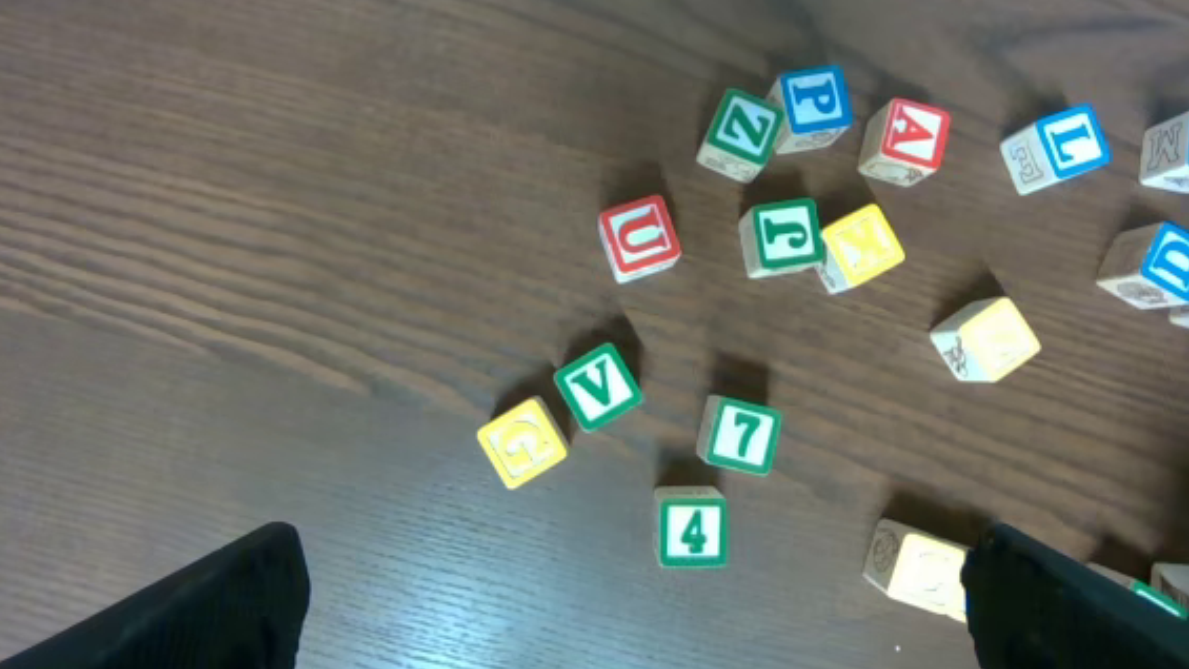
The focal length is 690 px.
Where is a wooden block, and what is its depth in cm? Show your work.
Location: (1057, 150)
Edges: (1043, 121), (1066, 179)
Span in pixels = √((1066 - 1043)² + (179 - 121)²) = 62 px
Actual span ≈ 3.0 cm
Distance = focal length × actual span / span in pixels = 690 × 3.0 / 62 = 33.4 cm
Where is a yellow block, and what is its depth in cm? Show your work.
Location: (525, 444)
Edges: (491, 462), (556, 423)
Span in pixels = √((556 - 491)² + (462 - 423)²) = 76 px
Actual span ≈ 3.3 cm
Distance = focal length × actual span / span in pixels = 690 × 3.3 / 76 = 30.0 cm
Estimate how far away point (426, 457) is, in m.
0.327
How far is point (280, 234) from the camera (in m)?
0.331
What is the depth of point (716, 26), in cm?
35.0
